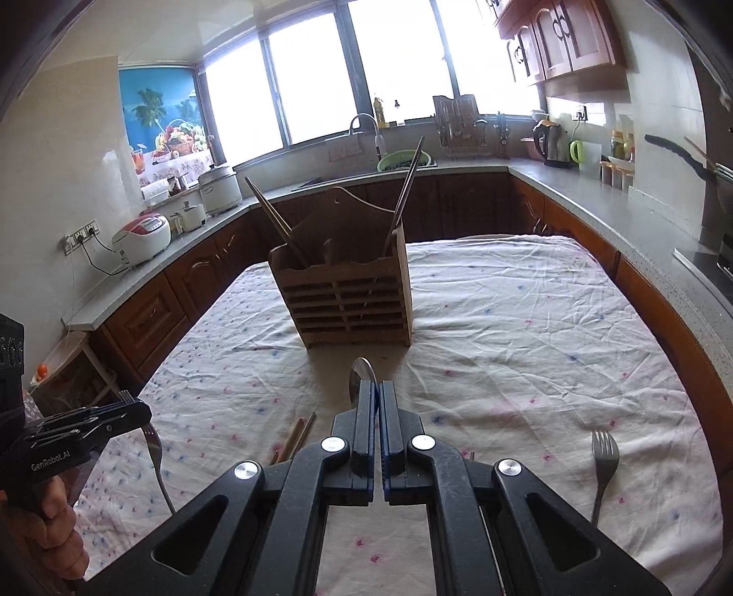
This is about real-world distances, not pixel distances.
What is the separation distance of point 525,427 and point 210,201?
1.91 metres

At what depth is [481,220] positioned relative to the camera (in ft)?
4.23

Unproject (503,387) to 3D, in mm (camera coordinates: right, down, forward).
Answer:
(134, 73, 259)

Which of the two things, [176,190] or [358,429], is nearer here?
[358,429]

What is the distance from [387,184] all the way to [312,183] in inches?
24.13

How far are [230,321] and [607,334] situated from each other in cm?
60.1

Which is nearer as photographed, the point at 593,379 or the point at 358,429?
the point at 358,429

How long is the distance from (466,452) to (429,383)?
3.51 inches

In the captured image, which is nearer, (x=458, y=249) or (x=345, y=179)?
(x=458, y=249)

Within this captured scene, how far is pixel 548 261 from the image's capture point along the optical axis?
1.417ft

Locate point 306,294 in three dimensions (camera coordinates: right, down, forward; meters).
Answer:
(-0.076, -0.024, 0.320)

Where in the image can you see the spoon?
[361,377]

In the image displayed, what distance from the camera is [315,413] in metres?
0.28

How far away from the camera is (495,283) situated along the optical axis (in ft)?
1.35

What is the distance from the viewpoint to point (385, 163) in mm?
1491

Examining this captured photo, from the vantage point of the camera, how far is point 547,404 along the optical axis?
227mm

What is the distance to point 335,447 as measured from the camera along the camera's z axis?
7.6 centimetres

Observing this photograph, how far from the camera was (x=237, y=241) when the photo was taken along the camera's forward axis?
55.50 inches
